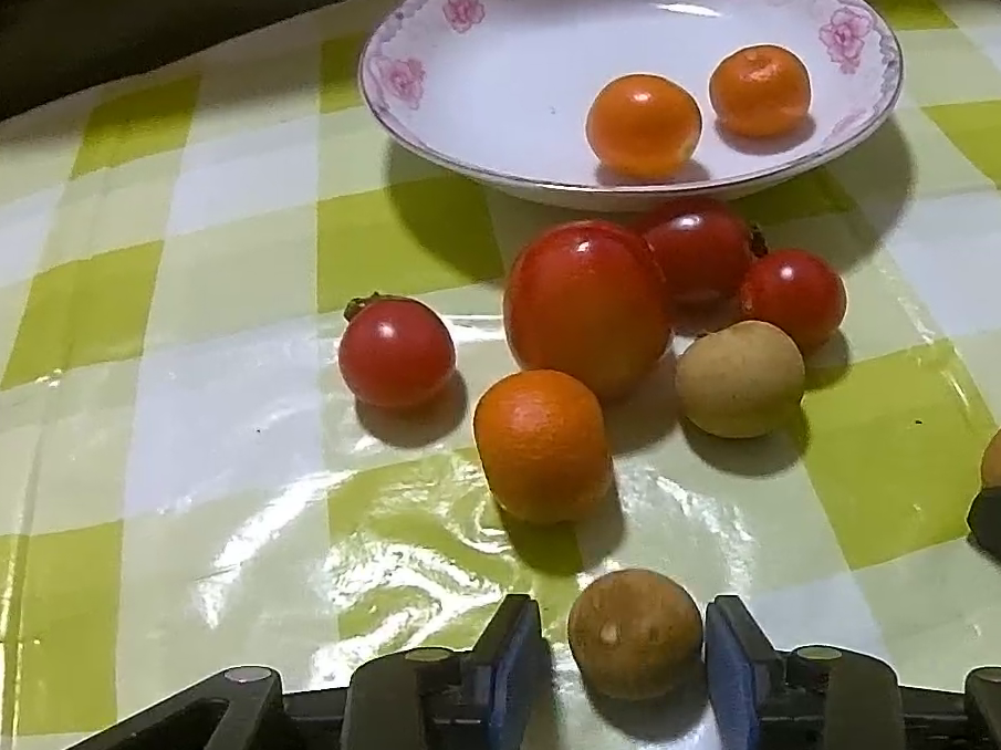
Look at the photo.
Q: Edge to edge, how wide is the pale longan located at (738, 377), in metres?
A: Approx. 0.03 metres.
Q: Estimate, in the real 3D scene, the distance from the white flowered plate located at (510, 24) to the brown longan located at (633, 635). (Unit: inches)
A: Approx. 10 inches.
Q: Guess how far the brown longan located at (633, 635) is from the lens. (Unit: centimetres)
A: Approx. 14 centimetres.
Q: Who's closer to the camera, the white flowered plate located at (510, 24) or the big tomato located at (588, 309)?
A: The big tomato.
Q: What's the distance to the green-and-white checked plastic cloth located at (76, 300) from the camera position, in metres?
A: Approx. 0.22 metres.
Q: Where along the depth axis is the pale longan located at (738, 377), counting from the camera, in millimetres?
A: Approx. 183 millimetres.
